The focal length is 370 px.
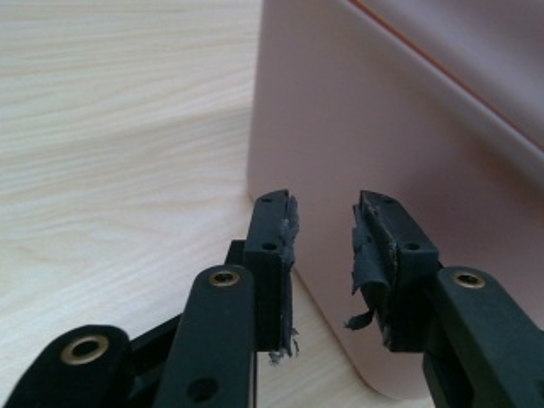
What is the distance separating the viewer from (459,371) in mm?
65

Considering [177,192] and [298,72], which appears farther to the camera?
[177,192]

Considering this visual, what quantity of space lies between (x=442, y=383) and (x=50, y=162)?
0.224 meters

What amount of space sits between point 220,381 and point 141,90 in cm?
25.9

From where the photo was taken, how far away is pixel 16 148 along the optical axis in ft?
0.718

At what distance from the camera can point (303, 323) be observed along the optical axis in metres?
0.171

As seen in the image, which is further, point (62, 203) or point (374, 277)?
point (62, 203)

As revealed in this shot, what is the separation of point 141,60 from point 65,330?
0.218 meters

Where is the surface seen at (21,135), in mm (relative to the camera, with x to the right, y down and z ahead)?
(-148, -41, 226)

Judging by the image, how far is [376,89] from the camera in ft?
0.301

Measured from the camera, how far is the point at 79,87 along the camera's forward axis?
0.863 feet

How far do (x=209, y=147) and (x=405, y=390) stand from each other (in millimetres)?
176

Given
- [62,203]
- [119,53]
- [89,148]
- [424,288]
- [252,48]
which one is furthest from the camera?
[252,48]

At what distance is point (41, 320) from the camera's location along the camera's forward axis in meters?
0.158

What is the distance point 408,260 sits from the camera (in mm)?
73

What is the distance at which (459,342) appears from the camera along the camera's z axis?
59 mm

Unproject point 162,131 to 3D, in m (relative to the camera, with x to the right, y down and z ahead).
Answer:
(-0.071, -0.047, 0.245)
